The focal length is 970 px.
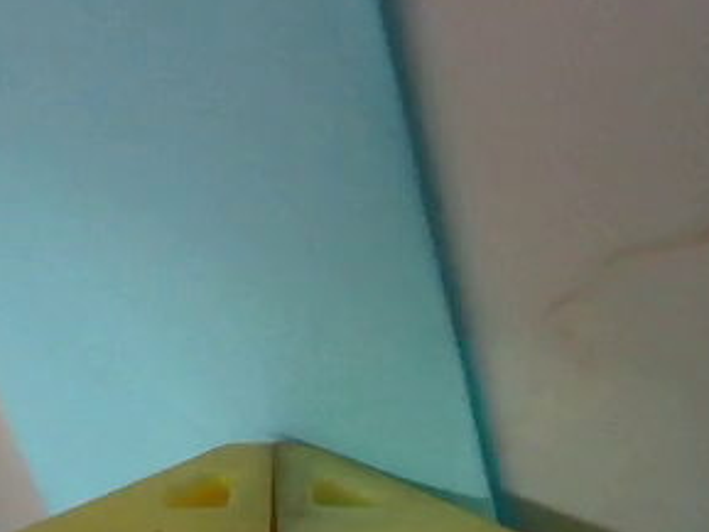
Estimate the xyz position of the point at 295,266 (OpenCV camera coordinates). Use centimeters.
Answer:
(-0.5, 0.0, 8.5)

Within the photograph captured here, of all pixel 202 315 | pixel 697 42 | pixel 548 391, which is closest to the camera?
pixel 697 42

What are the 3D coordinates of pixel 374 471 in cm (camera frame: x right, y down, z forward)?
(0.1, 1.8, 8.7)

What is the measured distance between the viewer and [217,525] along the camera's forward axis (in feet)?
0.248

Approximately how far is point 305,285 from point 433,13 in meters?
0.030

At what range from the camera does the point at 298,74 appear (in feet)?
0.241

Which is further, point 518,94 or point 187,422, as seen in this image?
point 187,422

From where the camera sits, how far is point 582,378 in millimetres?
73

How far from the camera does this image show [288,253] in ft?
0.279

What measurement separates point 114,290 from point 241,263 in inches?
1.04

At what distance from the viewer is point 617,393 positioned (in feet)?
0.236

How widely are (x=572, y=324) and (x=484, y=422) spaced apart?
1.5 centimetres

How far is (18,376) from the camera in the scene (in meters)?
0.145

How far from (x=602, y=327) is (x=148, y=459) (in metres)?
0.075

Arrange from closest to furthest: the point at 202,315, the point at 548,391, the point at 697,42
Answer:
the point at 697,42 → the point at 548,391 → the point at 202,315

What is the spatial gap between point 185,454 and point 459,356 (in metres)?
0.051

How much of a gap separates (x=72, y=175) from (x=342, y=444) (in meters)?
0.041

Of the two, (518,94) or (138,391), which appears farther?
(138,391)

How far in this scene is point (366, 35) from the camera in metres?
0.068

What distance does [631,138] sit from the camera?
0.198ft

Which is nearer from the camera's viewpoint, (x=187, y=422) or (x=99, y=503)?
(x=99, y=503)

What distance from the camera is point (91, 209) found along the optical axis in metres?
0.104

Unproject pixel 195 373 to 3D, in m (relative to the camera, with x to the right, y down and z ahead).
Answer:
(-0.018, 0.012, 0.106)
